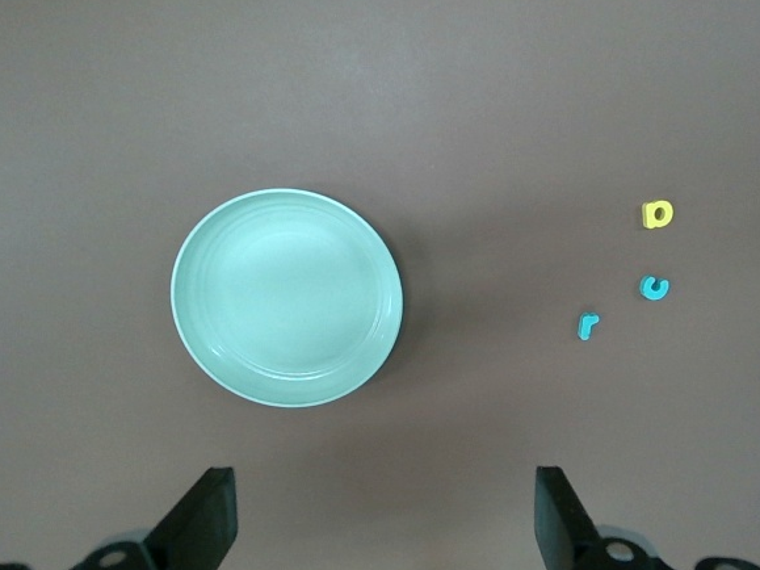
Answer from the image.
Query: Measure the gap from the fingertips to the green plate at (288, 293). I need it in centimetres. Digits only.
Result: 31.7
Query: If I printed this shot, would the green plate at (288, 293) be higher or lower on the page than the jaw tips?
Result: higher
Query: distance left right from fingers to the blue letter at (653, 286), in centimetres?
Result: right: 23.3
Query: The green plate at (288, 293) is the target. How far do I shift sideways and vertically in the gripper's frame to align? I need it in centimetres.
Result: left: 10.8, up: 2.9
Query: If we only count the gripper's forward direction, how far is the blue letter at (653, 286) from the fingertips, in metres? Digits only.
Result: 0.323
